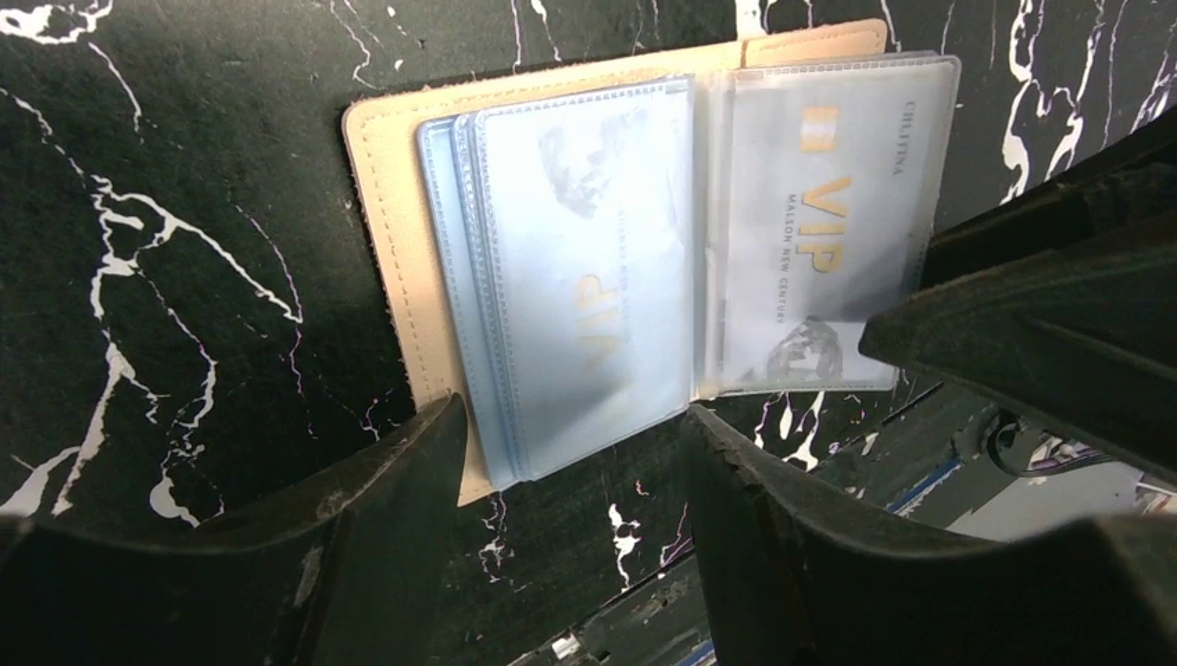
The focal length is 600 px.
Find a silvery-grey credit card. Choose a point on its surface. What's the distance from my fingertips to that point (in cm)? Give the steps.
Where the fingertips would meet: at (568, 410), depth ≈ 14.9 cm
Silvery-grey credit card: at (836, 125), depth ≈ 14.6 cm
Forward = object depth − fingertip depth = 14.6 − 14.9 = -0.3 cm
Right of the fingertips ≈ 6.6 cm
Down from the fingertips ≈ -7.0 cm
Total distance = √(forward² + right² + down²) = √((-0.3)² + 6.6² + (-7.0)²) = 9.6 cm
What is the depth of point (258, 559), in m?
0.055
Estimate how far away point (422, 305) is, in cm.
13.4
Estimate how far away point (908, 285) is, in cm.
16.3
